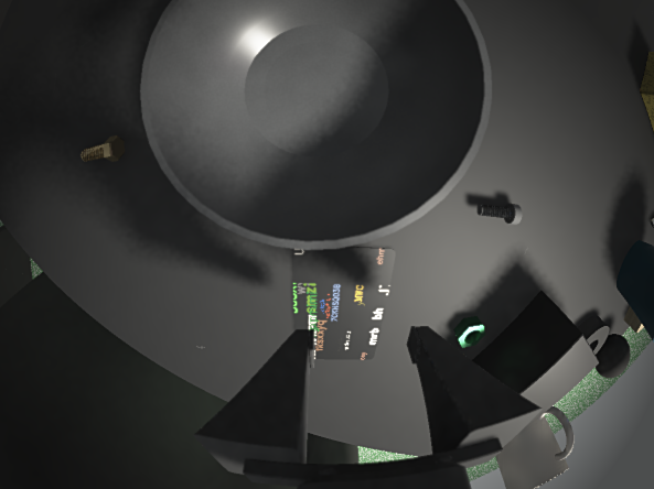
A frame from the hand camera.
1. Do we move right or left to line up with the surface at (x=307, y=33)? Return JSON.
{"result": "left"}
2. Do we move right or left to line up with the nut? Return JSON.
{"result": "right"}
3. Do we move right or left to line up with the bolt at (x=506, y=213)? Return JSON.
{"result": "right"}
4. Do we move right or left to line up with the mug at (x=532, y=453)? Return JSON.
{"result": "right"}
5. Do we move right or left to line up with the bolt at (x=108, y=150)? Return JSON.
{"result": "left"}
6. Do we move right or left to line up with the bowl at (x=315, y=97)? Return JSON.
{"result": "left"}
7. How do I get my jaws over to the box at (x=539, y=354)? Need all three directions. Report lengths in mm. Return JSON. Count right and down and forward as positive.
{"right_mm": 126, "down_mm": 23, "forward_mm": -9}
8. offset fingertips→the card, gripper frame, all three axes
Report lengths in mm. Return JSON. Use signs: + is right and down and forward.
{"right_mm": -9, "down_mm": -3, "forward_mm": 29}
